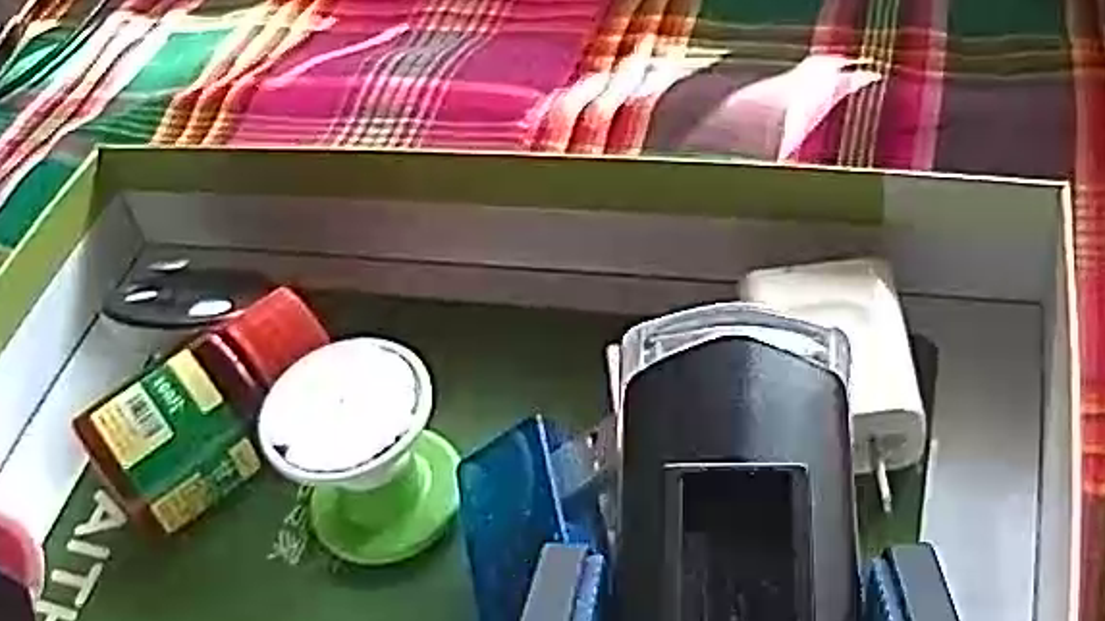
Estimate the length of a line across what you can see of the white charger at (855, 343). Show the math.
Physical size: about 4.5 cm
Endpoints: (803, 264), (924, 448)
Size in pixels = sqrt((924 - 803)^2 + (448 - 264)^2) = 220 px
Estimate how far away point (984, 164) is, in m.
0.30
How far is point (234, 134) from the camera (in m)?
0.34
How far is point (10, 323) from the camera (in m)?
0.25
